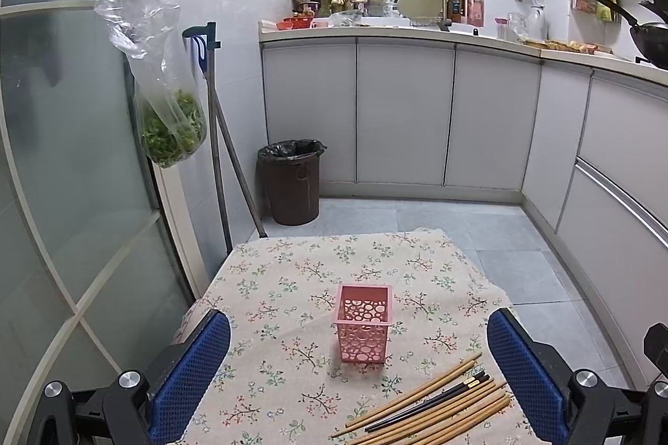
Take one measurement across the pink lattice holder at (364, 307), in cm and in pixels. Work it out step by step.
True span ~ 7.3 cm
Opposite edges: (335, 322), (390, 324)
Span in the image = sqrt((390 - 335)**2 + (324 - 322)**2) = 55 px
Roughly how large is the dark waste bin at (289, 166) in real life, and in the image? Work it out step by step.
True span ~ 36.9 cm
Opposite edges: (292, 140), (292, 225)
Span in the image = 225 - 140 = 85 px
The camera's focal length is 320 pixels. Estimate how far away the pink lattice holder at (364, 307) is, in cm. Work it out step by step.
Depth = focal length * true span / span in the image = 320 * 7.3 / 55 = 42.5 cm
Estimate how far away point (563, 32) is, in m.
1.22
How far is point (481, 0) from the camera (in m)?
1.41
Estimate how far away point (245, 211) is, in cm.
119.2
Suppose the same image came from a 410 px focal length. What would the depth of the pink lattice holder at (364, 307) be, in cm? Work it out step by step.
Depth = focal length * true span / span in the image = 410 * 7.3 / 55 = 54.4 cm
